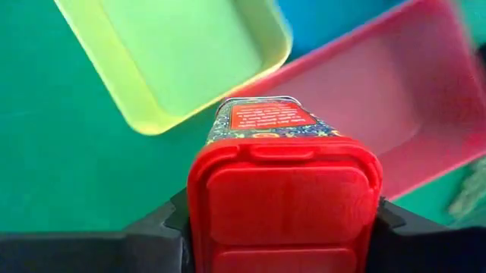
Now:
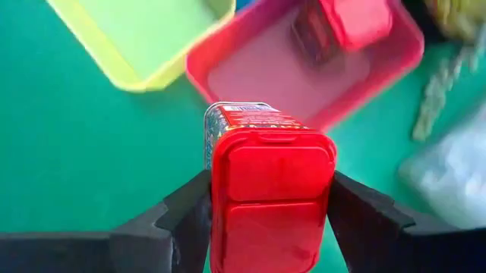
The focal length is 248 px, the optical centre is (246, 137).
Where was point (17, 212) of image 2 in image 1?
[21, 212]
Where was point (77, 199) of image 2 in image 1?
[85, 209]
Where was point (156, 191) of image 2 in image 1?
hidden
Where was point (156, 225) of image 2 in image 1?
on the gripper
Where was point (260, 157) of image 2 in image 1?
moved
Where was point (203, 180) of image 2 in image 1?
on the gripper
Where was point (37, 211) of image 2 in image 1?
[42, 214]
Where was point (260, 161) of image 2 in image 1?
moved
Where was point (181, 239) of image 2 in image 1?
on the gripper
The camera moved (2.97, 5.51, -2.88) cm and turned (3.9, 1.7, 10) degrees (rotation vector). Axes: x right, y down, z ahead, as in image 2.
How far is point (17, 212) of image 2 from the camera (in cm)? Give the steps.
Same point in image 1: (21, 212)
Lens distortion: small
Corrected for the turn = (21, 212) rotated by (-3.9, -1.7, -10) degrees = (19, 274)
Parallax in y = 274 − 212 = 62 px
Pixels from centre = 274 − 137 = 137 px
Depth = (focal length × move down − pixels from centre × move ahead) ÷ parallax = (248 × 5.51 − 137 × (-2.88)) ÷ 62 = (1366.48 − (-394.56)) ÷ 62 = 1761.04 ÷ 62 = 28.4 cm
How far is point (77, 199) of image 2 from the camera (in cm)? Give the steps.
Same point in image 1: (85, 209)
Lens distortion: small
Corrected for the turn = (85, 209) rotated by (-3.9, -1.7, -10) degrees = (87, 258)
Parallax in y = 258 − 199 = 59 px
Pixels from centre = 258 − 137 = 121 px
Depth = (focal length × move down − pixels from centre × move ahead) ÷ parallax = (248 × 5.51 − 121 × (-2.88)) ÷ 59 = (1366.48 − (-348.48)) ÷ 59 = 1714.96 ÷ 59 = 29.1 cm
